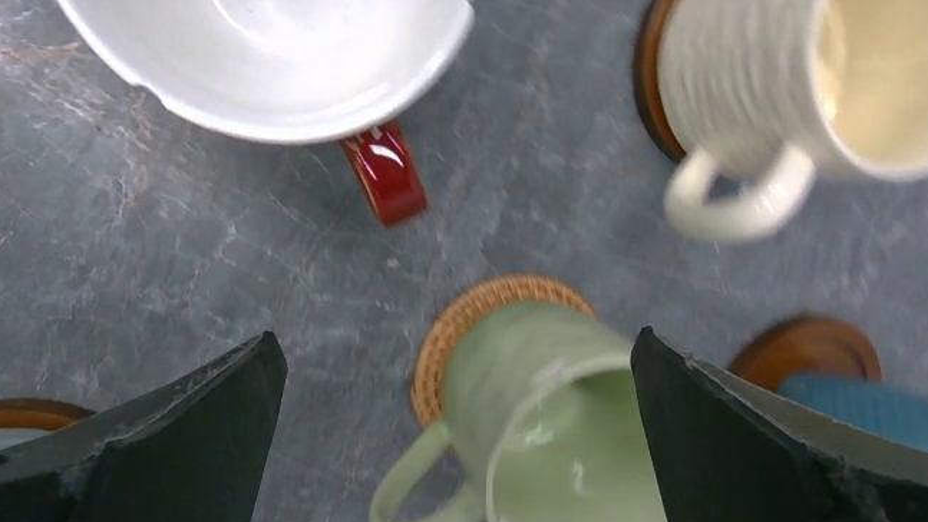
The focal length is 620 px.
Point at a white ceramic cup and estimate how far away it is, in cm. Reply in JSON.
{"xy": [841, 52], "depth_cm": 25.4}
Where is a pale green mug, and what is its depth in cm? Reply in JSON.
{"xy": [541, 429], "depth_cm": 27.3}
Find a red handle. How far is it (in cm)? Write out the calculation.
Pixel: (376, 149)
Edges: (363, 185), (413, 160)
Span in pixels = sqrt((413 - 363)**2 + (185 - 160)**2) = 56 px
Real span ~ 1.7 cm
Depth = focal length * real span / span in pixels = 620 * 1.7 / 56 = 18.8 cm
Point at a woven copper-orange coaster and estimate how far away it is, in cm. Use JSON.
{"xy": [524, 286], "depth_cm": 29.2}
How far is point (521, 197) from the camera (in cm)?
28.6
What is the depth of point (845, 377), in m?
0.352
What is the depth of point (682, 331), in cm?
32.9
